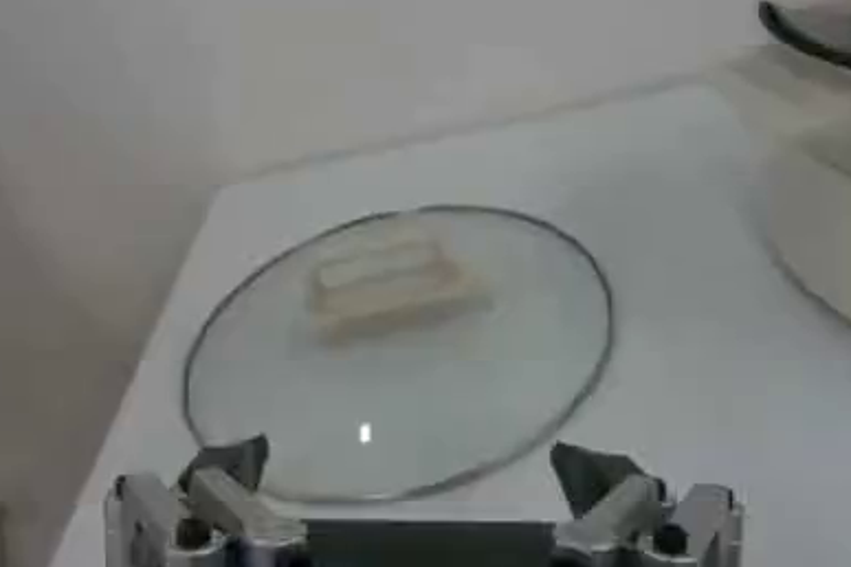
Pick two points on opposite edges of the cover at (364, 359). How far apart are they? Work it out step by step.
True span: about 27.6 cm
Edge pixels: (184, 384), (611, 326)
Apparent span = sqrt((611 - 184)^2 + (384 - 326)^2) = 431 px
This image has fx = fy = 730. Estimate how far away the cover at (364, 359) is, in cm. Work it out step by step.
Depth = focal length * true span / apparent span = 730 * 27.6 / 431 = 46.7 cm
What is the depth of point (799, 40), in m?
0.33
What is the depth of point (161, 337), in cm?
54.8
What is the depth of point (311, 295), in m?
0.47
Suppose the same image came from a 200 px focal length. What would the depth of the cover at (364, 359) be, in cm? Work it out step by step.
Depth = focal length * true span / apparent span = 200 * 27.6 / 431 = 12.8 cm
